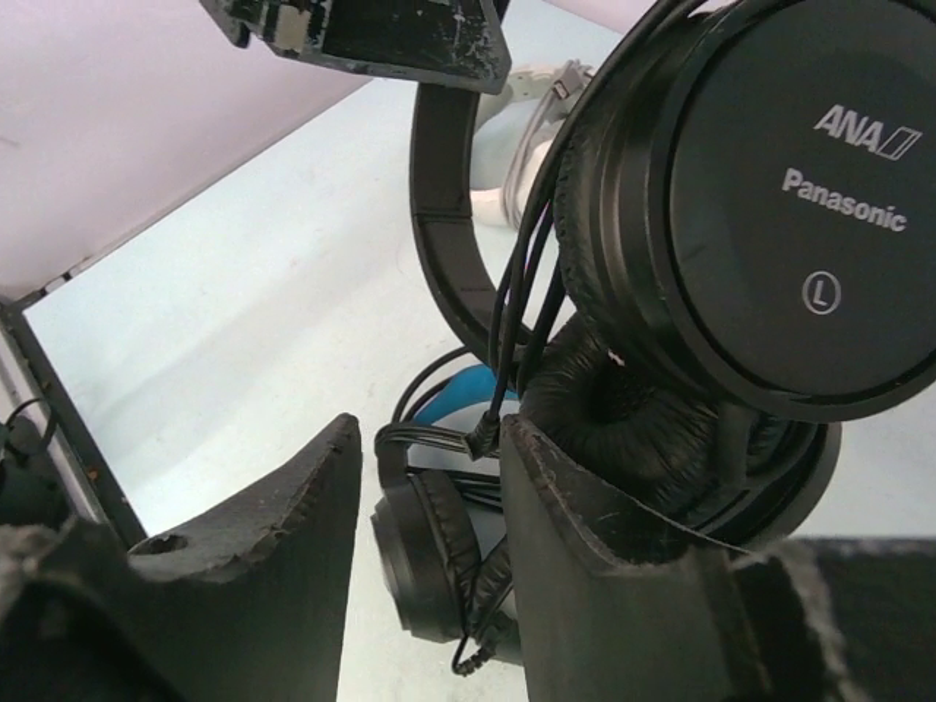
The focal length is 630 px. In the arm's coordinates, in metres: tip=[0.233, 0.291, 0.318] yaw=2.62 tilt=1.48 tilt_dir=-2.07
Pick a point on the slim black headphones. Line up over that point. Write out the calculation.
Slim black headphones: at (775, 196)
Where the gripper would land: (518, 647)
Offset right in the image ~ 0.073 m
Offset up in the image ~ 0.020 m
Image right, in the arm's axes = (cos(yaw), sin(yaw)) = (cos(2.62), sin(2.62)) = (-0.867, 0.498)
Image up, in the arm's axes = (-sin(yaw), cos(yaw)) = (-0.498, -0.867)
Move = offset right * image right + offset up * image up = 0.073 * (-0.867, 0.498) + 0.020 * (-0.498, -0.867) = (-0.073, 0.019) m
Goal = tip + move = (0.233, 0.291) + (-0.073, 0.019) = (0.160, 0.310) m
Distance to move = sqrt((-0.073)**2 + 0.019**2) = 0.075 m
Lined up before the move (within 0.02 m)? 0.075 >= 0.02, so no
